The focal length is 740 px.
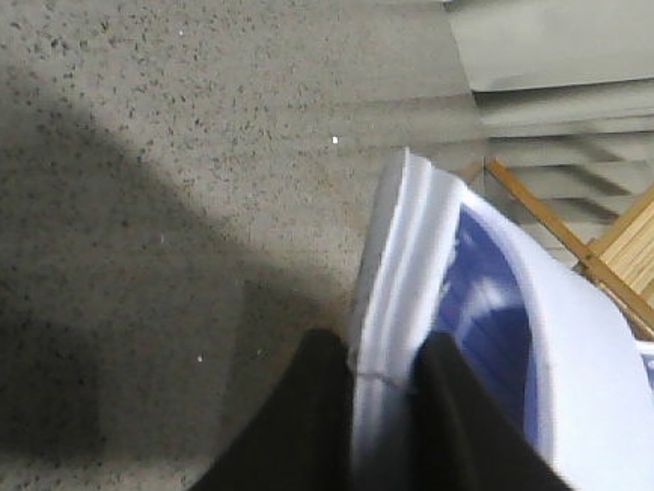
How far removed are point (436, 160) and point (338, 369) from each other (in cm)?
64.1

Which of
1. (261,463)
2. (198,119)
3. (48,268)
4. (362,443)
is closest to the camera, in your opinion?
(261,463)

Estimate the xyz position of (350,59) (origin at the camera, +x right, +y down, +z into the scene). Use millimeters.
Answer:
(15, -126, 493)

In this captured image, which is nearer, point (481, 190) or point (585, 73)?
point (585, 73)

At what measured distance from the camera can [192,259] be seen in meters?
0.31

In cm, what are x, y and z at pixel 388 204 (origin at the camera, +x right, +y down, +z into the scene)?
(1.0, -0.7, 12.4)

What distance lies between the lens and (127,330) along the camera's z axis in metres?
0.27

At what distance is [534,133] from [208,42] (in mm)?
824

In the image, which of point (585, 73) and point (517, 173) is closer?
point (585, 73)

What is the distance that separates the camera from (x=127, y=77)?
269mm

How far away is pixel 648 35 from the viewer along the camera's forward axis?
0.79 m

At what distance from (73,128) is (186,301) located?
0.296ft

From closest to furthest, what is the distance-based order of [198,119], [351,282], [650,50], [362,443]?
[362,443] → [198,119] → [351,282] → [650,50]

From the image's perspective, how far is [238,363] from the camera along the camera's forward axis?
0.35 metres

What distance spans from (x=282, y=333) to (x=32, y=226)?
0.18 m

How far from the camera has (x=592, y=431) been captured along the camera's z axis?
148 mm

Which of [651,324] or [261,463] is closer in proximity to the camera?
[261,463]

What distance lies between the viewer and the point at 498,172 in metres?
1.04

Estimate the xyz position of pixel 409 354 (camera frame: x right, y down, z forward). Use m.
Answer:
(0.011, 0.015, 0.104)

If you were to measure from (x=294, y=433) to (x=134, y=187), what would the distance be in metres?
0.20

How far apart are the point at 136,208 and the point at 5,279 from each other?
2.51 inches

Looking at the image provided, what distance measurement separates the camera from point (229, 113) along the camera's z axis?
337 mm

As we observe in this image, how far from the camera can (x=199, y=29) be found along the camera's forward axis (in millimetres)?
313
